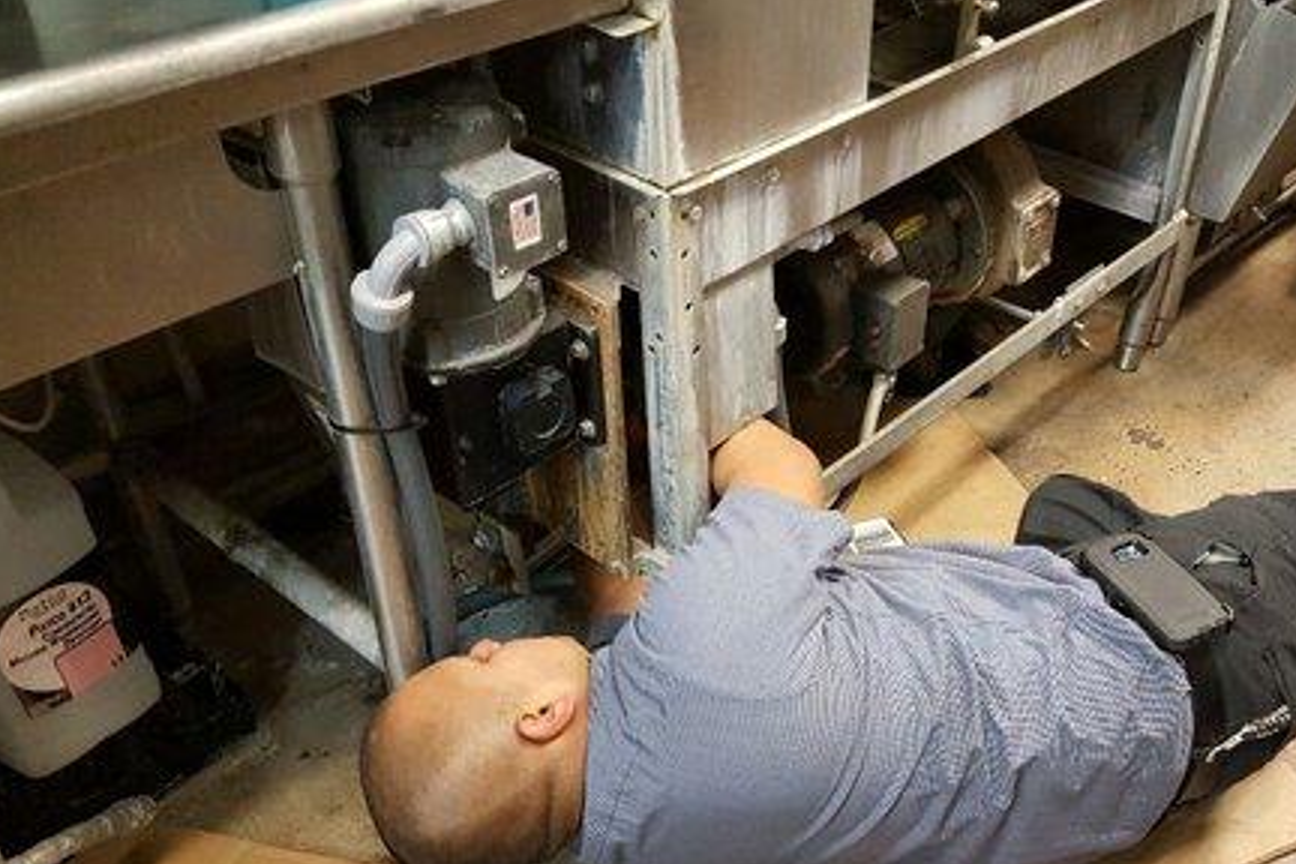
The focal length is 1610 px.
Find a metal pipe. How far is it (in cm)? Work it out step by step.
Position in the image: (346, 379)
Opposite edges: (292, 109), (406, 679)
Apparent size = sqrt((406 - 292)^2 + (679 - 109)^2) = 581 px
Physical size: about 52.7 cm
Distance = focal length * physical size / apparent size = 1610 * 52.7 / 581 = 146.0 cm
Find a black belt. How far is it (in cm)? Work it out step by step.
Position in the image: (1198, 691)
Opposite edges: (1117, 535), (1234, 781)
Apparent size = sqrt((1234 - 1117)^2 + (781 - 535)^2) = 272 px
Physical size: about 30.3 cm
Distance = focal length * physical size / apparent size = 1610 * 30.3 / 272 = 179.3 cm
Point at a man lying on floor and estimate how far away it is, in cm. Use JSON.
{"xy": [940, 685], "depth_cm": 159.3}
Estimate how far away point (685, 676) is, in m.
1.491
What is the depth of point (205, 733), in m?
1.941
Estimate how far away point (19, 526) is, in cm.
160.9
